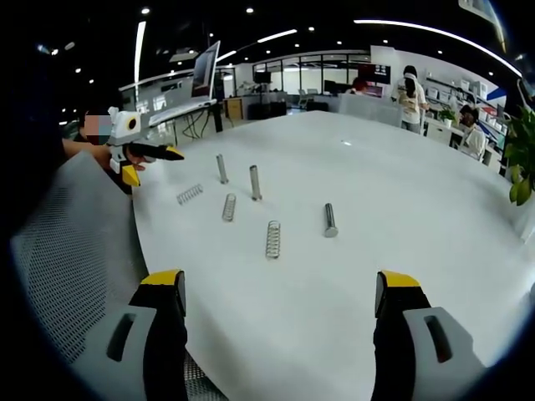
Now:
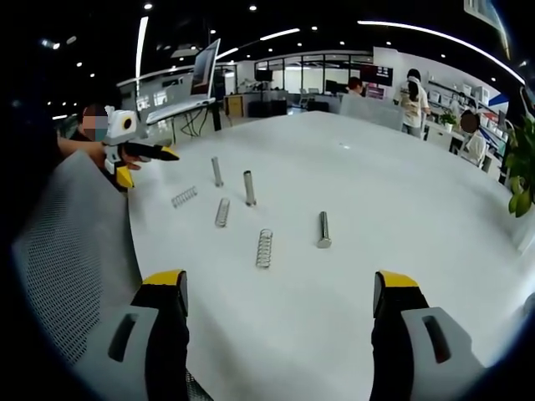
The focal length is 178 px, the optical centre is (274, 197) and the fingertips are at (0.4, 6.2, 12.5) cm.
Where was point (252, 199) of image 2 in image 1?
[257, 193]
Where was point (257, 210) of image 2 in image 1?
[263, 205]
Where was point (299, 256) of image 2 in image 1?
[307, 246]
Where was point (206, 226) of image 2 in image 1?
[212, 221]
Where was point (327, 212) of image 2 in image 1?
[332, 204]
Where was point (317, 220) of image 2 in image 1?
[323, 212]
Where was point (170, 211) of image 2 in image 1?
[176, 209]
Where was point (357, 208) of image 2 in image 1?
[360, 200]
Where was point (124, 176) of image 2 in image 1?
[130, 174]
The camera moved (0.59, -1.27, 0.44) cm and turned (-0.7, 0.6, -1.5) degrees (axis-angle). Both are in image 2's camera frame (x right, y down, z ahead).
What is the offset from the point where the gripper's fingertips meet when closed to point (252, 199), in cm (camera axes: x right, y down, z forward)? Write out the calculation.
Same point in image 1: (257, 193)
Lens distortion: small
Without the rotation = (257, 193) rotated by (0.7, -0.6, 1.5) degrees = (255, 190)
Shift in y = 190 - 199 = -9 px, too small to triangulate
Depth by eye ≈ 27.4 cm
Right of the camera ≈ -3.5 cm
Down from the camera ≈ 0.2 cm
From the fingertips = (right, down, depth) - fingertips = (-3.5, 0.2, 27.4) - (0.4, 6.2, 12.5) = (-3.9, -6.0, 14.9) cm
Would closing now pinch that exact spot? no
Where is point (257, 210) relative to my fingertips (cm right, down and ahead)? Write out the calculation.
Same point in image 1: (263, 205)
Lens distortion: small
Without the rotation = (263, 205) rotated by (0.7, -0.6, 1.5) degrees = (261, 203)
Shift in y = 203 - 210 = -7 px, too small to triangulate
Depth by eye ≈ 27.4 cm
Right of the camera = (x - centre x) × depth / focal length = (257 - 274) × 27.4 / 178 = -2.6 cm
Down from the camera = (y - centre y) × depth / focal length = (210 - 197) × 27.4 / 178 = 2.0 cm
From the fingertips = (right, down, depth) - fingertips = (-2.6, 2.0, 27.4) - (0.4, 6.2, 12.5) = (-3.0, -4.2, 14.9) cm
Would closing now pinch that exact spot? no
